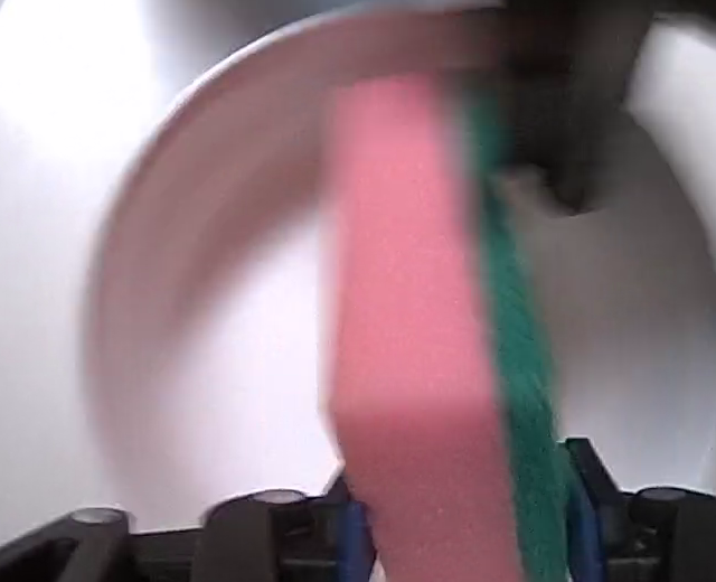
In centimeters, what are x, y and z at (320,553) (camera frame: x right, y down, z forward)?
(-0.5, 3.2, 9.8)

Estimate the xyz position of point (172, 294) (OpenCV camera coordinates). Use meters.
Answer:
(-0.054, 0.001, 0.240)

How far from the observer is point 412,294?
0.384 feet

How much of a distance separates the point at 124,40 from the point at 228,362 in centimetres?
10.7

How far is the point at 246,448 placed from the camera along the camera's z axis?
0.25m

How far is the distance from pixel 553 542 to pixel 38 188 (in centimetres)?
19.8

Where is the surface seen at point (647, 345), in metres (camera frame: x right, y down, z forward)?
(0.082, 0.016, 0.227)

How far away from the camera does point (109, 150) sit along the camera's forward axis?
0.25m

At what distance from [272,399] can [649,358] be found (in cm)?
11.2

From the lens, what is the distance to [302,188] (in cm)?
24.9

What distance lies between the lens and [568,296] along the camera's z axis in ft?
0.78

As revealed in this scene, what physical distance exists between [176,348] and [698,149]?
0.19 meters

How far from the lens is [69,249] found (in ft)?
0.81

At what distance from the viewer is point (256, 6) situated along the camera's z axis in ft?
0.85

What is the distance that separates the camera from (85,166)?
0.25 m

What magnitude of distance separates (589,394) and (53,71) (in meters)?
0.20

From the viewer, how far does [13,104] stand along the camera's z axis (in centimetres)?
24.7

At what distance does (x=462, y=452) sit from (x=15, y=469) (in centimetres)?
18.5
